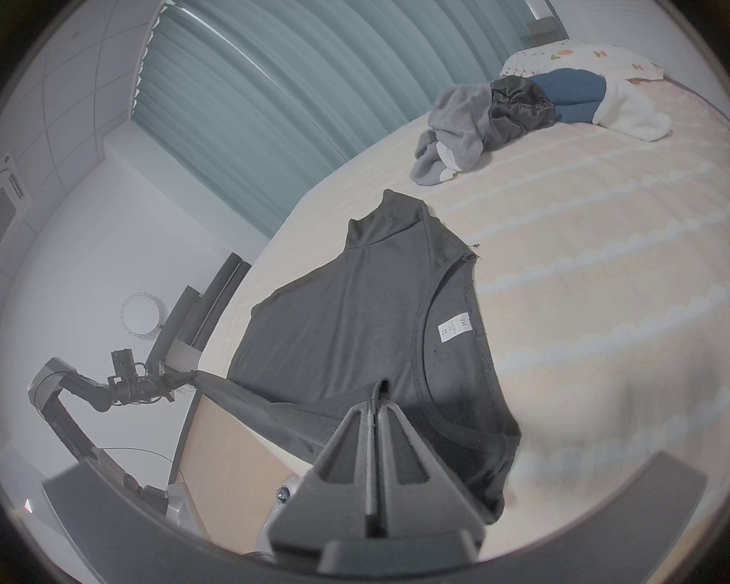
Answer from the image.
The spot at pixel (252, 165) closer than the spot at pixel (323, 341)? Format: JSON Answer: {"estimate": false}
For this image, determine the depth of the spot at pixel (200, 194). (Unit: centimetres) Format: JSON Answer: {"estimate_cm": 198.6}
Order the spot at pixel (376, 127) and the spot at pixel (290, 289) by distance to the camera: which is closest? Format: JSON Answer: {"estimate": "spot at pixel (290, 289)"}
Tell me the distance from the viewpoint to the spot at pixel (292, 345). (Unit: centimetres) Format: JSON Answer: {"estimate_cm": 34.9}
